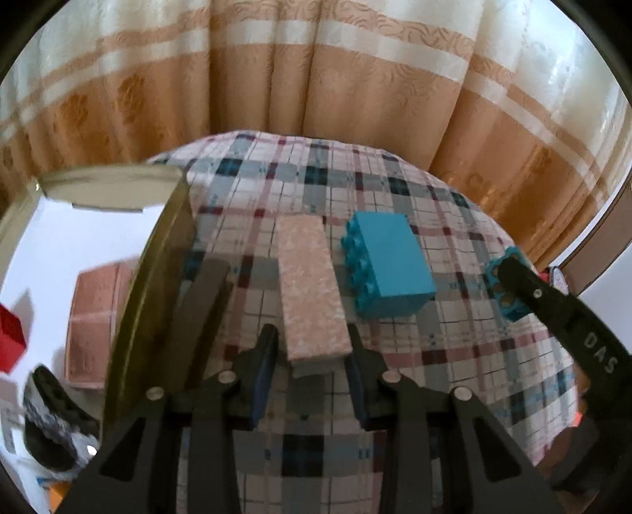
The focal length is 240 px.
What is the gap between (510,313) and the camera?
112mm

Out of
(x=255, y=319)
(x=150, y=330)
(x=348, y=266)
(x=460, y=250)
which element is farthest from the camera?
(x=460, y=250)

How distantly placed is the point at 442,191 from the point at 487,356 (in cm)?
17.7

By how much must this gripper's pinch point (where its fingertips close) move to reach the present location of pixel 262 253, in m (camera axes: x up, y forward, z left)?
(0.046, 0.032, 0.031)

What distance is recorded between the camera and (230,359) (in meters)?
0.121

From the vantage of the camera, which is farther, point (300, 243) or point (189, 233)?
point (189, 233)

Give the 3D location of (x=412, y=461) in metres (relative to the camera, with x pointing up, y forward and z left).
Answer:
(-0.047, 0.041, -0.025)

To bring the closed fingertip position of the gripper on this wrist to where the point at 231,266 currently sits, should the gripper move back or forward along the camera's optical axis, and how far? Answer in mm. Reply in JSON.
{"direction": "forward", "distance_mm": 23}

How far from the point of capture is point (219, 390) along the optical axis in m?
0.069

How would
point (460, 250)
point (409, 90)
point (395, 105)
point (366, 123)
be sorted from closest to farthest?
point (460, 250) → point (409, 90) → point (395, 105) → point (366, 123)

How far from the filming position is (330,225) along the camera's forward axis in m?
0.184

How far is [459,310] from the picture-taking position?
6.07 inches

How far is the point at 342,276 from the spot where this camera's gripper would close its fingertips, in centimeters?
4.8

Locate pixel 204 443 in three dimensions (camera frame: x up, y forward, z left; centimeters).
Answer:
(-4.5, 4.7, 2.7)

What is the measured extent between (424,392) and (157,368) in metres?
0.115

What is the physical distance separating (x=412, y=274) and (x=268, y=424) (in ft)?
0.372

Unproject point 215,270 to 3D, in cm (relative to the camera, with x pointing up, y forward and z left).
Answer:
(0.0, 12.7, 5.2)

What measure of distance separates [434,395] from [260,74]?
0.347 meters

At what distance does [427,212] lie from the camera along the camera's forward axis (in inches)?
8.07

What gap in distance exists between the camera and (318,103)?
0.814 ft

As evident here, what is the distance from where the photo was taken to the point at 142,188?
0.140 meters

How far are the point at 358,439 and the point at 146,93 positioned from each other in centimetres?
49.0

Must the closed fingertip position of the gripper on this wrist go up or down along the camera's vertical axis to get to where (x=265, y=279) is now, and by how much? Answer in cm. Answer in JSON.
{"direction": "up", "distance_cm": 2.9}

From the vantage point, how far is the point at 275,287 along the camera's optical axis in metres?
0.149

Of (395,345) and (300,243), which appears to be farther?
(395,345)

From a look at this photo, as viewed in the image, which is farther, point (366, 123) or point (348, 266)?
point (366, 123)

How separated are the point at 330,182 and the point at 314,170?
0.021 meters
